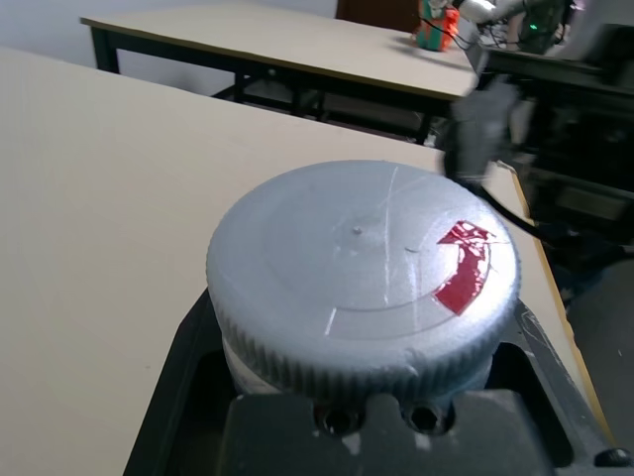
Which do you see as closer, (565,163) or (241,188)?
(565,163)

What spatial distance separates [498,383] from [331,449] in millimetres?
46

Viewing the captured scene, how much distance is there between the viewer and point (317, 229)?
7.7 cm

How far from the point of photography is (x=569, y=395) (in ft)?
0.233

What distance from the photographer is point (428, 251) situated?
0.072m

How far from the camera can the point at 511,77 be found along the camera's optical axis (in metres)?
0.137

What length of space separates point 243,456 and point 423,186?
6.5 cm

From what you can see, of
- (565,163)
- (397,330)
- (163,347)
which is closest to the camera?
(397,330)

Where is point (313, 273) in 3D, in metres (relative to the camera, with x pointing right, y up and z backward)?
(-0.001, -0.006, -0.069)

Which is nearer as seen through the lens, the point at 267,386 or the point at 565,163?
the point at 267,386

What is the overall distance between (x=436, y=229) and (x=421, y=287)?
0.052 ft

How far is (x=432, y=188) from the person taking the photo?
0.291ft

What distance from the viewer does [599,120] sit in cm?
13.1

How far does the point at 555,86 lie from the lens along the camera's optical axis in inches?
5.18

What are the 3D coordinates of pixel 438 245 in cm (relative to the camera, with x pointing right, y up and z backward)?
(2.3, -0.1, -7.4)

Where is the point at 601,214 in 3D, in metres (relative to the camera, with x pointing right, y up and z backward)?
(0.102, 0.009, -0.139)

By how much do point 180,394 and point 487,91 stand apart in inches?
5.49

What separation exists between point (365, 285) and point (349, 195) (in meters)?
0.025

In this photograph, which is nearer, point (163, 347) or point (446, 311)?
point (446, 311)

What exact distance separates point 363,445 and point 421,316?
2.1 cm

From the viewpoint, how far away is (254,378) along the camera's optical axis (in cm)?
7.0

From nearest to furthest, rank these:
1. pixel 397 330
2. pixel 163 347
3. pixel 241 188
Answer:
1. pixel 397 330
2. pixel 163 347
3. pixel 241 188

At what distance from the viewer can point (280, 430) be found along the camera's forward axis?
55 millimetres
